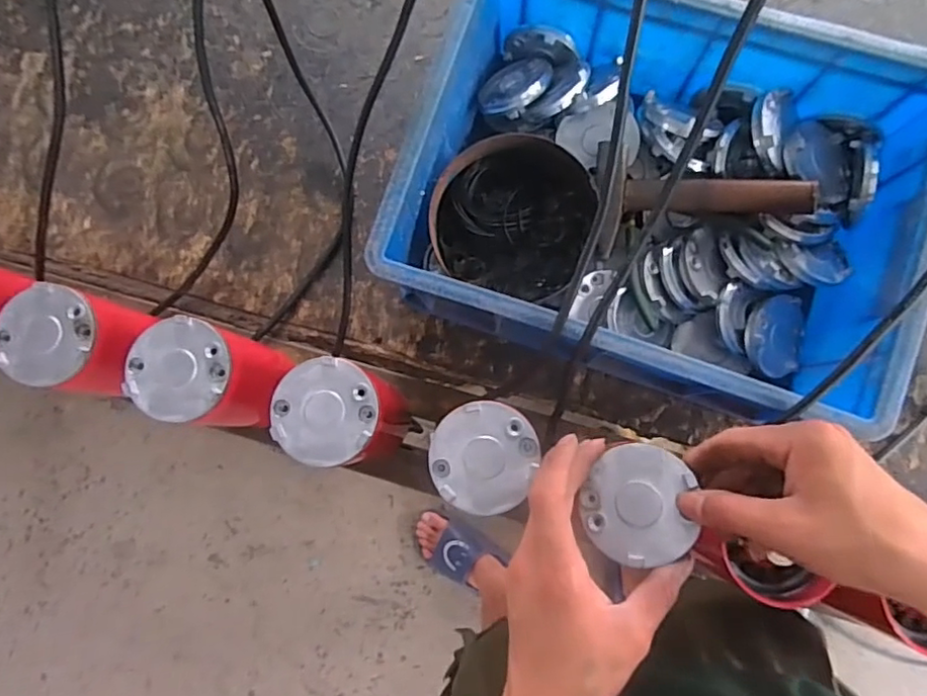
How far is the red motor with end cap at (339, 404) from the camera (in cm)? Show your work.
Opposite edges: (269, 417), (409, 417)
True size: about 11.7 cm
Size in pixels = 409 - 269 = 140 px
Focal length: about 600 px
Depth = focal length * true size / size in pixels = 600 * 11.7 / 140 = 50.1 cm
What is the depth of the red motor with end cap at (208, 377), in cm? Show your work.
Opposite edges: (124, 366), (292, 366)
True size: about 14.6 cm
Size in pixels = 292 - 124 = 168 px
Depth = focal length * true size / size in pixels = 600 * 14.6 / 168 = 52.1 cm
